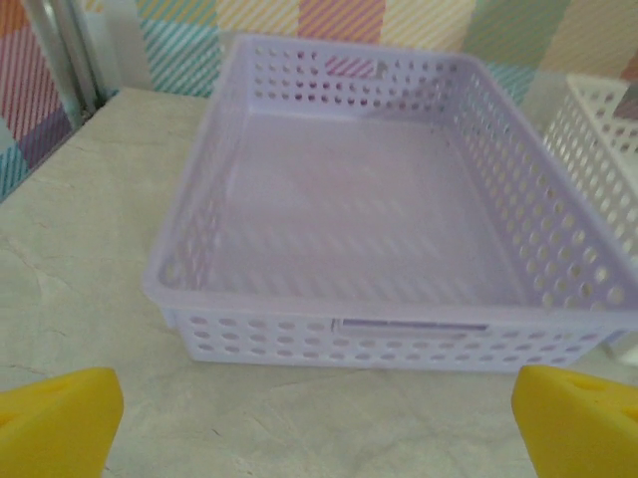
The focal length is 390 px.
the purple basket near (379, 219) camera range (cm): 33.6
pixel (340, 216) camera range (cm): 33.6
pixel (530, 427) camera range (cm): 8.7
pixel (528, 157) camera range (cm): 30.1
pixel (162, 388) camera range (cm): 22.4
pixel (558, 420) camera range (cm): 7.8
